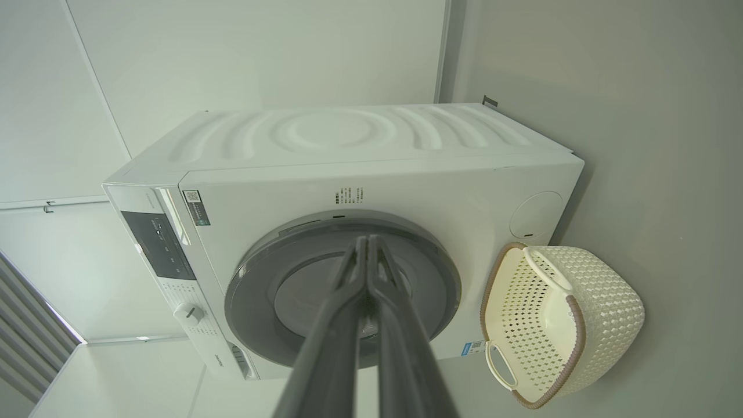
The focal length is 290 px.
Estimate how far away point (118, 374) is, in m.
1.290
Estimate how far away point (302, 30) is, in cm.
84.3
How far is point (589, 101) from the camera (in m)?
0.500
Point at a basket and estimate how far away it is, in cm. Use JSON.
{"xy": [610, 313], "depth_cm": 39.9}
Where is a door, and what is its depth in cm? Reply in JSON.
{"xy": [255, 290], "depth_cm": 51.0}
